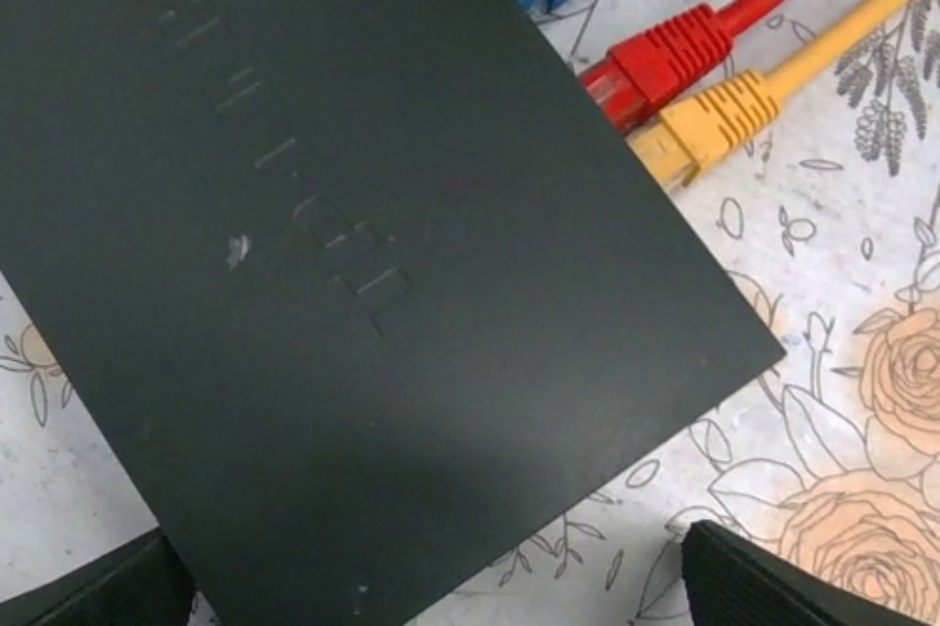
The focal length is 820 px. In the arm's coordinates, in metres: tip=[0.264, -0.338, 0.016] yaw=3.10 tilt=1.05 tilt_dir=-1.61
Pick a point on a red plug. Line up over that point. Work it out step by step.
Red plug: at (655, 65)
Going straight down, the gripper lands at: (443, 530)
Error right in the picture ~ 0.039 m
Error up in the picture ~ 0.085 m
Picture right, in the arm's axes = (cos(yaw), sin(yaw)) = (cos(3.10), sin(3.10)) = (-0.999, 0.042)
Picture up, in the arm's axes = (-sin(yaw), cos(yaw)) = (-0.042, -0.999)
Move = error right * picture right + error up * picture up = 0.039 * (-0.999, 0.042) + 0.085 * (-0.042, -0.999) = (-0.043, -0.083) m
Target = tip + move = (0.264, -0.338) + (-0.043, -0.083) = (0.221, -0.421) m
Distance to move = sqrt((-0.043)**2 + (-0.083)**2) = 0.093 m
Lined up already (within 0.02 m)? 0.093 >= 0.02, so no
